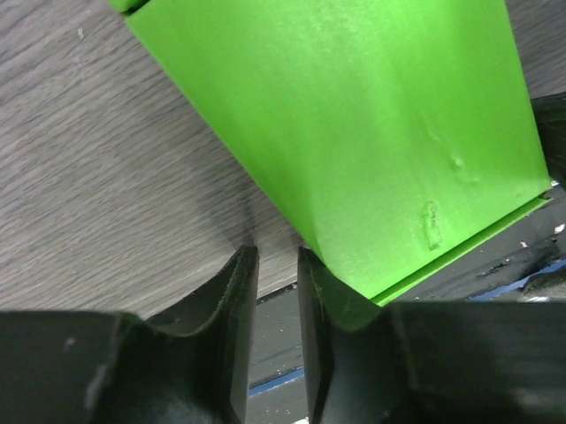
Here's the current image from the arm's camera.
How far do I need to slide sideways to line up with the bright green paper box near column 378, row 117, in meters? 0.030 meters to the right
